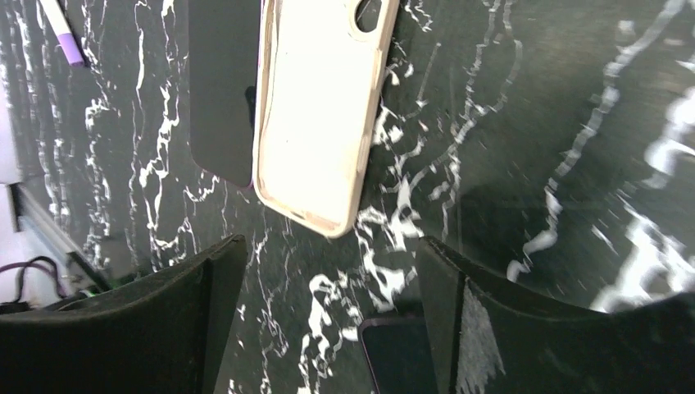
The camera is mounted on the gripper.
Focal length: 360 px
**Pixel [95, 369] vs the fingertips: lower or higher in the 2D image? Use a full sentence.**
In the 2D image, pixel [95, 369] appears lower than the fingertips.

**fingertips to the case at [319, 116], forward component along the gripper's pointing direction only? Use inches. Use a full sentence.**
The axial distance from the jaws to the case at [319, 116] is 3.2 inches.

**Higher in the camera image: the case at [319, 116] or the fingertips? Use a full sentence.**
In the camera image, the case at [319, 116] appears higher than the fingertips.

